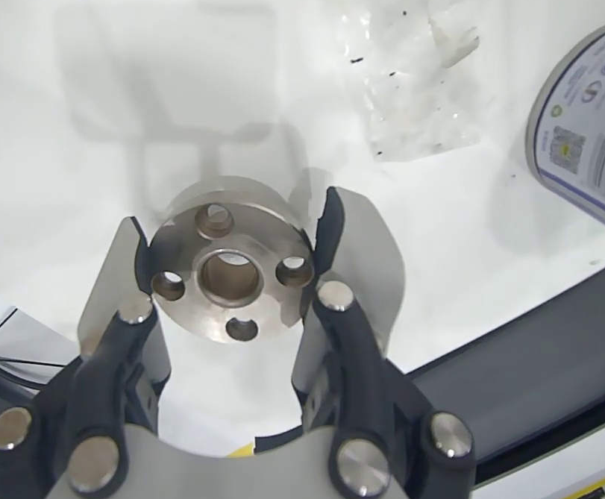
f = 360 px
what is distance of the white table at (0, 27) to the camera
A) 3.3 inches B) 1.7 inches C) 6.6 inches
A
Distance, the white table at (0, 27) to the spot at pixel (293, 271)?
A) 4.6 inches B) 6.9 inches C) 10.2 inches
A
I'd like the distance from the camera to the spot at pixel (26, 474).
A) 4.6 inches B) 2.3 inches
B
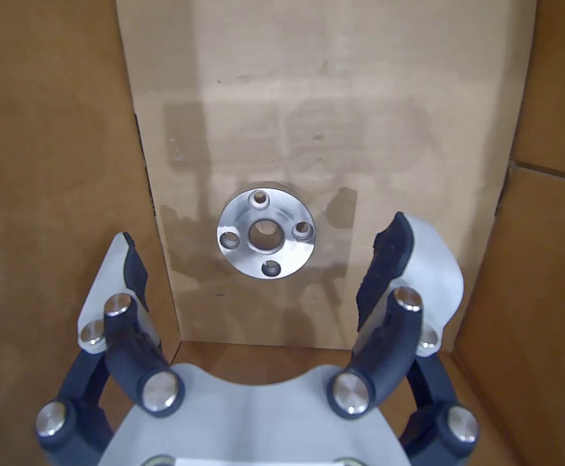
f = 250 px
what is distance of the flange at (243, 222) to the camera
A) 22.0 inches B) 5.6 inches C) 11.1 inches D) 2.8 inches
B
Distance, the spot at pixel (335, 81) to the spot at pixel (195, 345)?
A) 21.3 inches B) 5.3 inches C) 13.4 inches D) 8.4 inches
D
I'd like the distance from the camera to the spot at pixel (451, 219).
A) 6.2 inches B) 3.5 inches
A
